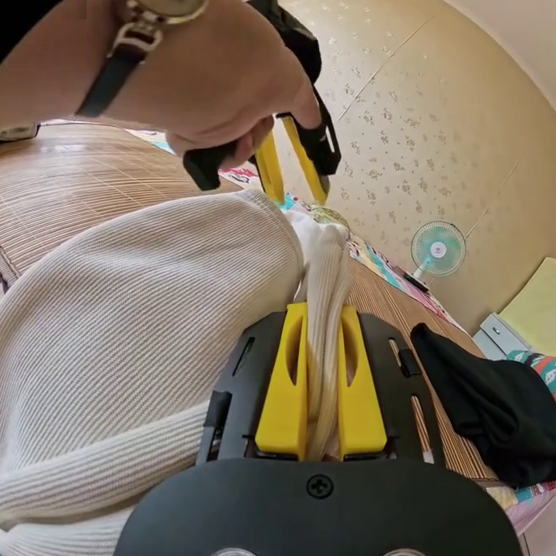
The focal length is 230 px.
I need to know which of the point at (449, 333) and the point at (138, 181) is farther from the camera.
Answer:
The point at (449, 333)
Please tell me the depth of the point at (469, 280) as seen from the camera. Answer in mm.
Answer:
~1379 mm
So how far away from us is the point at (502, 178) in this picture, in mm?
Answer:
~1065 mm
distance from camera to the point at (437, 183), in mm?
Answer:
~1246 mm
Kindly provide the distance between the point at (351, 163) and the point at (444, 157). Answer in mm.
Answer:
~666 mm
